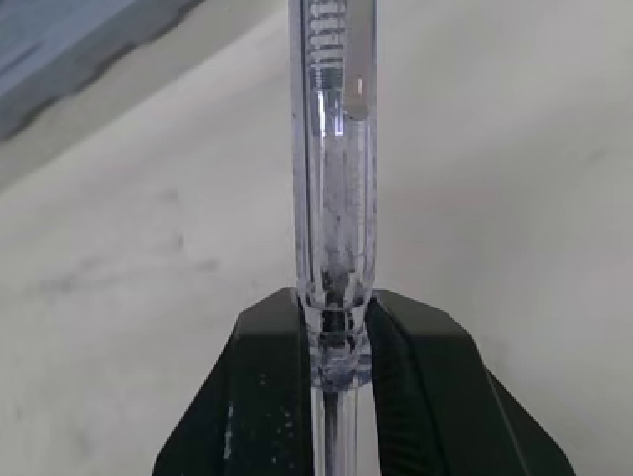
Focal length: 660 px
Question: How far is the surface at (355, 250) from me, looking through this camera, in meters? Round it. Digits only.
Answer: 0.09

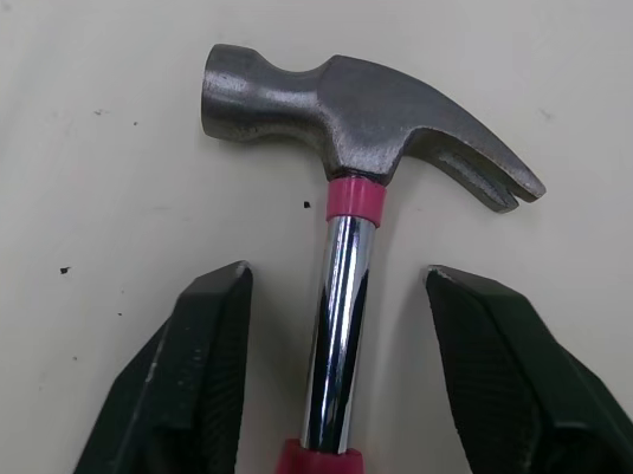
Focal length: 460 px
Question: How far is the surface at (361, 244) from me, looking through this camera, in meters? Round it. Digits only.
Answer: 0.10

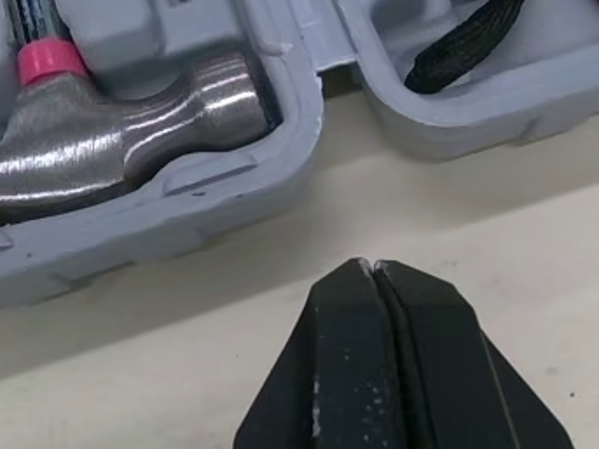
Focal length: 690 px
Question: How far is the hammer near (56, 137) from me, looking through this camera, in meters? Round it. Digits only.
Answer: 0.12

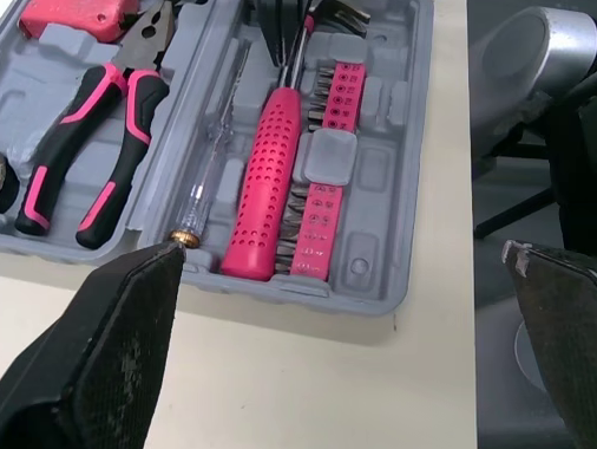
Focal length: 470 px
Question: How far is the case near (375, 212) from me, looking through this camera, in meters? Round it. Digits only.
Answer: 0.23

